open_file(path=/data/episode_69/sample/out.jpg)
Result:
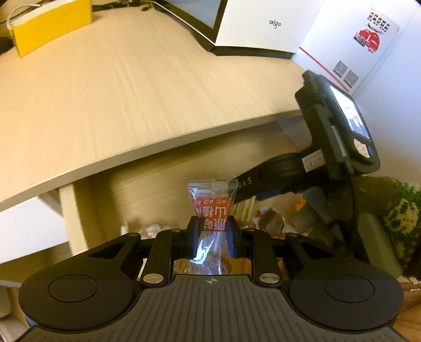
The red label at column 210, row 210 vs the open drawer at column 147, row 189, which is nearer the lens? red label
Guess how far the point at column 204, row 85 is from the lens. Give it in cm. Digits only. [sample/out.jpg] 20.9
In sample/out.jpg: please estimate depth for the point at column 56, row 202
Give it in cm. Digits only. 15.0
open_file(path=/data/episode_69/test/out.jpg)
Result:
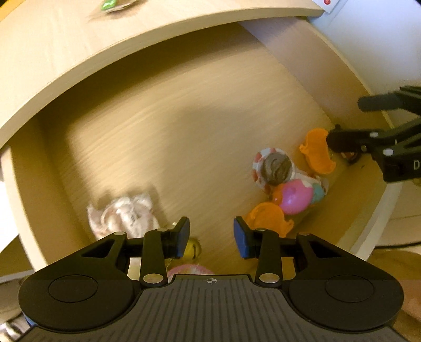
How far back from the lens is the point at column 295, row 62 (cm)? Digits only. 26.4
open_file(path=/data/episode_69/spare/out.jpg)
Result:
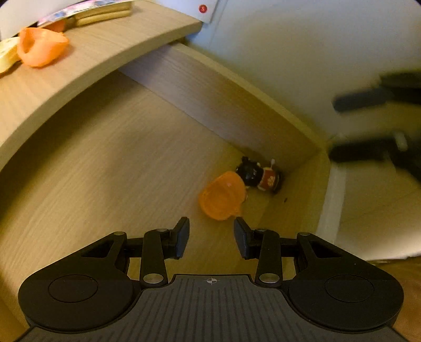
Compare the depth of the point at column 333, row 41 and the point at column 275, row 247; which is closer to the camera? point at column 275, row 247
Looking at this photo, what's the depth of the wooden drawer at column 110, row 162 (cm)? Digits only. 20.5
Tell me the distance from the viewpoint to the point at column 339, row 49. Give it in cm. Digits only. 14.9
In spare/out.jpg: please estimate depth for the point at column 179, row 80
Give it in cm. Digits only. 22.4
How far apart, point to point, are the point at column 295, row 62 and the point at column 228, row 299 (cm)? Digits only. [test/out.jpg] 34.0
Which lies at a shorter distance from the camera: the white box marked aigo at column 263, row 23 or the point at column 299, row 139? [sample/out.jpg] white box marked aigo at column 263, row 23
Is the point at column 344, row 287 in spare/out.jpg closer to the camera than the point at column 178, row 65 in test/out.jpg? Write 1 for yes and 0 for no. 1
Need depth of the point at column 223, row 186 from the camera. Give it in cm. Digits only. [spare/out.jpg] 21.1
